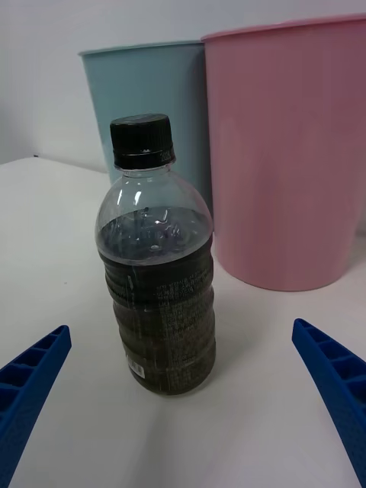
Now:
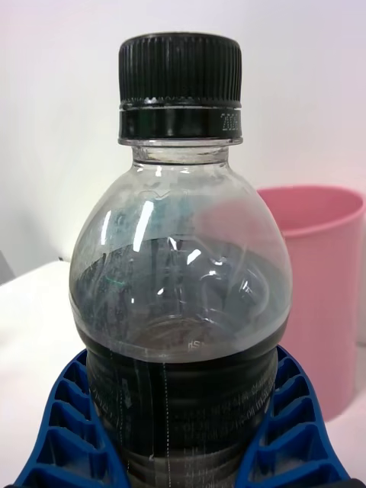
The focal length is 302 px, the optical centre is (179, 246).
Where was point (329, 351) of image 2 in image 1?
[339, 203]
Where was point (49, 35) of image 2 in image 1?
out of view
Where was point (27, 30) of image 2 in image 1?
out of view
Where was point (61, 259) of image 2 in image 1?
[36, 156]
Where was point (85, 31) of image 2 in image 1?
out of view
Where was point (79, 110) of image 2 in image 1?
out of view
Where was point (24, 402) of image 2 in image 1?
out of view
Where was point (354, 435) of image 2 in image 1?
[344, 299]
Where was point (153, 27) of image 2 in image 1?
out of view
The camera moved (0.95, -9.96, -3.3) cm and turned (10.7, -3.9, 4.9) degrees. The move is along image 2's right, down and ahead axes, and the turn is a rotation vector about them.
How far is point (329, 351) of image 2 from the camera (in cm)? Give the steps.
Same point in image 1: (339, 203)
Lens distortion: small
Corrected for the turn = (339, 203) rotated by (-10.7, 3.9, -4.9) degrees = (362, 244)
Shift in y = 244 - 351 = -107 px
Pixels from centre = 244 - 246 = -2 px
Depth = (focal length × move down - pixels from centre × move ahead) / shift = (302 × (-9.96) - (-2) × (-3.3)) / (-107) = (-3007.92 - 6.6) / (-107) = -3014.52 / (-107) = 28.2 cm
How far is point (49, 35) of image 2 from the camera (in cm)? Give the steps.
Same point in image 1: out of view, so can't triangulate
Depth ≈ 54.8 cm
